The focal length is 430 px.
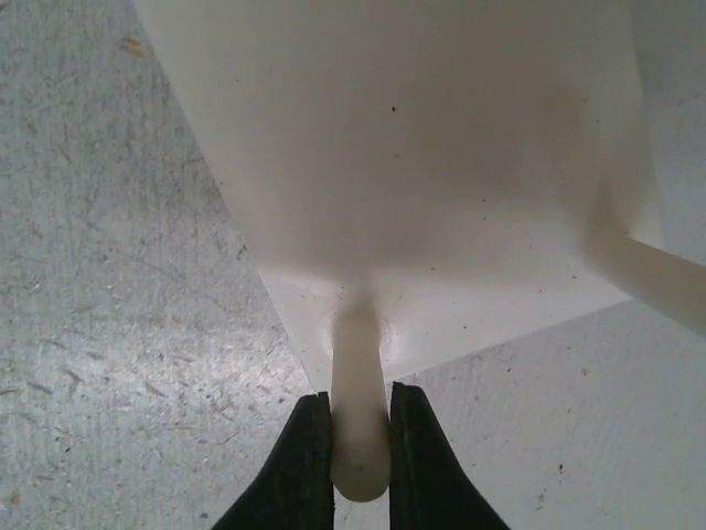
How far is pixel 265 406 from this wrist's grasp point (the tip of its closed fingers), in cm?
7.5

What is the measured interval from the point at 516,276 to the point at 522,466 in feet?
0.285

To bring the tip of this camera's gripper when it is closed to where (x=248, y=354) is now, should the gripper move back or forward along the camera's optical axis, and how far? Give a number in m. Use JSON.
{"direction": "forward", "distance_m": 0.058}

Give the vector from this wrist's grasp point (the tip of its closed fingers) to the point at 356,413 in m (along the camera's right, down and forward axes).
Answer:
(0.001, -0.001, -0.005)

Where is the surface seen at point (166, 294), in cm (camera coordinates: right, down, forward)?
(-6.2, 1.0, 14.4)

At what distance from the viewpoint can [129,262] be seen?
13.9 centimetres

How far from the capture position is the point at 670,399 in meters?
0.181

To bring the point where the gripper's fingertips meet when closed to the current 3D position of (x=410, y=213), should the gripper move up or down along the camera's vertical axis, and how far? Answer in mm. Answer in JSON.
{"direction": "up", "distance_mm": 50}

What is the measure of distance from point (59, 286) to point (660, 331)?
22.4 cm

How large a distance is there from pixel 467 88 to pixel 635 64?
0.188 ft

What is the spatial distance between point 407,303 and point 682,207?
0.109m

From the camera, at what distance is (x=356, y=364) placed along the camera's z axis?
11.6 centimetres

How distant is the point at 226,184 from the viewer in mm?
136

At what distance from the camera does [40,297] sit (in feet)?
0.455

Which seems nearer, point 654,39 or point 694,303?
point 694,303

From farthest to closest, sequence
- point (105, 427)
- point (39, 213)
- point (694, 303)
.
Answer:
point (105, 427) > point (39, 213) > point (694, 303)

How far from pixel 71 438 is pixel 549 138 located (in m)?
0.199

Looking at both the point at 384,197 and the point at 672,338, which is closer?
the point at 384,197

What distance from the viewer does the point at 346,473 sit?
7.9 centimetres

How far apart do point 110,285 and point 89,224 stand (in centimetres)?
2.1

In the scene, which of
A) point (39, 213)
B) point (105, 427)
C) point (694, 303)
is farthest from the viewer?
point (105, 427)

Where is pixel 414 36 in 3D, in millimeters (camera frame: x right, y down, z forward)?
(20, -69, 130)

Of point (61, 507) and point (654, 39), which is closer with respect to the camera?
point (654, 39)

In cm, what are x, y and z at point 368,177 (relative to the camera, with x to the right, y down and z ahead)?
(0.6, -2.8, 14.0)

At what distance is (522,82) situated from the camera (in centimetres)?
13.7

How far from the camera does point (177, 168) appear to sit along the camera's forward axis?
0.133 metres

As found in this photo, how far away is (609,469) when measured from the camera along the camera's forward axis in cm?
18.8
